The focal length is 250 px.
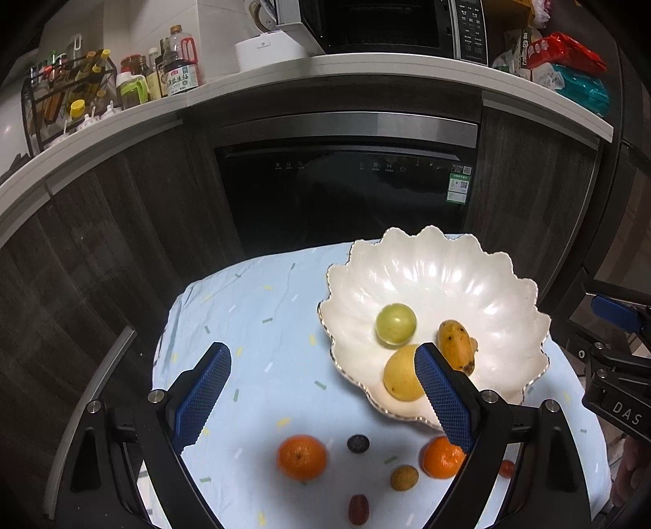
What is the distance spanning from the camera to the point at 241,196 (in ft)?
1.97

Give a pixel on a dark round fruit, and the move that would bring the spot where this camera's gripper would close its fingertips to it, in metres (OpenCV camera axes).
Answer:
[358, 444], offset (0.035, 0.126, 0.070)

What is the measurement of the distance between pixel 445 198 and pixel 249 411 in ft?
1.65

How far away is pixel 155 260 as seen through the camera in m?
0.47

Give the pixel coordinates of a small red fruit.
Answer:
(507, 469)

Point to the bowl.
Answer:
[480, 281]

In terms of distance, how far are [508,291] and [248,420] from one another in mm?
365

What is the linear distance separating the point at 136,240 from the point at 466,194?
68.3cm

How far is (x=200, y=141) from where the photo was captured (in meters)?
0.51

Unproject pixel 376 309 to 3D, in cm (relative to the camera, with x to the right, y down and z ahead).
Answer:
(7.1, 4.3, 32.3)

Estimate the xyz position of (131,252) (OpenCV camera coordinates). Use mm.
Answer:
(-387, -49, 398)

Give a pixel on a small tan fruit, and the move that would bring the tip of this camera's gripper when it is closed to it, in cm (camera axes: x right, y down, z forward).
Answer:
[404,477], offset (7.3, 14.4, 3.0)

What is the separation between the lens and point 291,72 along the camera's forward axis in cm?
33.7

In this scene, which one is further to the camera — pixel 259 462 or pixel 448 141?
pixel 448 141

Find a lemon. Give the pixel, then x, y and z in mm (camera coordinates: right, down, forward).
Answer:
[401,377], at (72, 92, 208)

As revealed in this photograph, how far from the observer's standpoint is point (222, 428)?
0.22 m

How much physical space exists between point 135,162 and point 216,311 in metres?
0.35

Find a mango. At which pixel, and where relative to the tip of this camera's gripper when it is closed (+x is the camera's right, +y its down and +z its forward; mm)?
(456, 346), offset (136, 36, 92)

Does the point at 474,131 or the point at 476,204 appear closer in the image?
the point at 474,131

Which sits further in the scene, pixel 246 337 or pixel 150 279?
pixel 150 279

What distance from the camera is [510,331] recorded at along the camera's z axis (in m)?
0.25

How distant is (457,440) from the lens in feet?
0.20

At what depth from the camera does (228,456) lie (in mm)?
198
